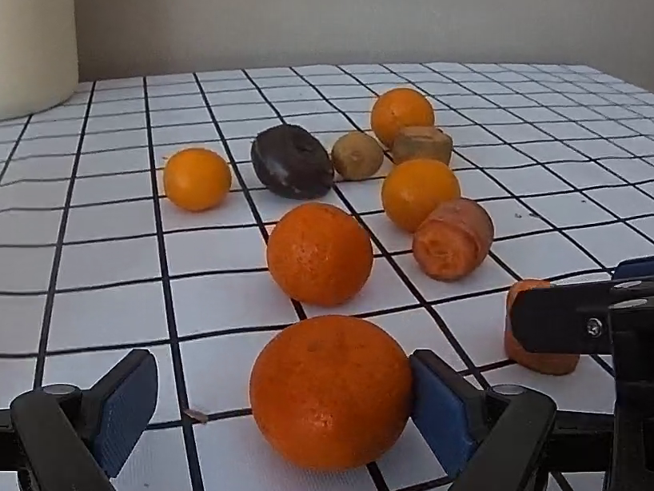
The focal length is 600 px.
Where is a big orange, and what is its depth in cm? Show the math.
Pixel: (412, 190)
Opposite edges: (386, 213), (447, 166)
Size in the image = √((447 - 386)² + (213 - 166)²) = 77 px
Real size ≈ 3.6 cm
Depth = focal length · real size / size in the image = 600 · 3.6 / 77 = 28.1 cm
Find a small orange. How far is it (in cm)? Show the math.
Pixel: (319, 248)
Opposite edges: (282, 218), (357, 293)
Size in the image = √((357 - 282)² + (293 - 218)²) = 106 px
Real size ≈ 3.9 cm
Depth = focal length · real size / size in the image = 600 · 3.9 / 106 = 22.1 cm
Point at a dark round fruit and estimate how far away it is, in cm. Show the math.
Pixel: (292, 165)
Opposite edges: (260, 179), (324, 147)
Size in the image = √((324 - 260)² + (179 - 147)²) = 72 px
Real size ≈ 3.7 cm
Depth = focal length · real size / size in the image = 600 · 3.7 / 72 = 30.8 cm
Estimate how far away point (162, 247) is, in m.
0.263
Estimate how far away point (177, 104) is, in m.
0.464
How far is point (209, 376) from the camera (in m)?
0.188
